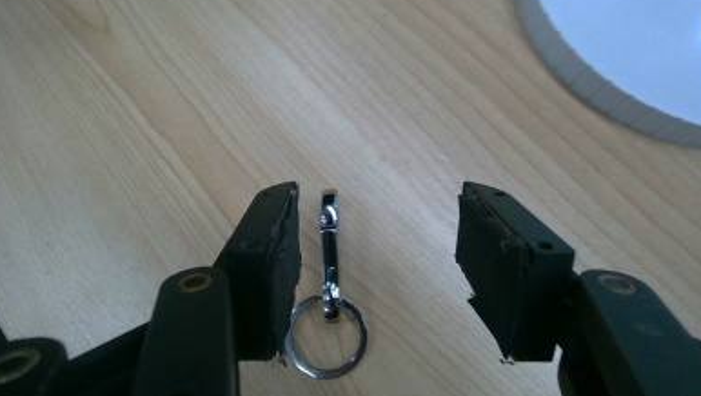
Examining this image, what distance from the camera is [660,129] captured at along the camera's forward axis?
0.550ft

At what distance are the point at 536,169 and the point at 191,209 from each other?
5.72 inches

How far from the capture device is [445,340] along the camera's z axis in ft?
0.491

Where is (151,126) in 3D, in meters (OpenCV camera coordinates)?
(-0.087, -0.031, 0.170)

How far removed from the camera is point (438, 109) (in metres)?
0.175

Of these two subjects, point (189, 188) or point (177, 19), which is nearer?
point (189, 188)

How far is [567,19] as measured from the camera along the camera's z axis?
17.2 centimetres

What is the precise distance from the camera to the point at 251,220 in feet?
0.270

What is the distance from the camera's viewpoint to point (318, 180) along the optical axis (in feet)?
0.542

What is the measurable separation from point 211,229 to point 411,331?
0.088m

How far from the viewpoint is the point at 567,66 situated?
0.174m

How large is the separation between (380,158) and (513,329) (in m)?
0.103

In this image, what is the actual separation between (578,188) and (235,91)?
6.07 inches

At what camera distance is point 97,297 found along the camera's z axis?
0.497ft

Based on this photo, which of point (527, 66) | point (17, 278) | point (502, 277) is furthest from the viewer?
point (527, 66)

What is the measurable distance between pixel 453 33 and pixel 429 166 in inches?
2.69

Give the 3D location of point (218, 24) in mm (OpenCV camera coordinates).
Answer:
(-62, -82, 184)

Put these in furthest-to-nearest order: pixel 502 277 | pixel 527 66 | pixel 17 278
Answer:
pixel 527 66 → pixel 17 278 → pixel 502 277

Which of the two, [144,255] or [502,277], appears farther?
[144,255]

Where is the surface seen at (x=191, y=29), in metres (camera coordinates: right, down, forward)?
(-0.075, -0.079, 0.183)

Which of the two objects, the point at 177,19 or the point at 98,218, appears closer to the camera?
the point at 98,218

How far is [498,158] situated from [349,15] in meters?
0.097

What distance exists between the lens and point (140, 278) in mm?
154
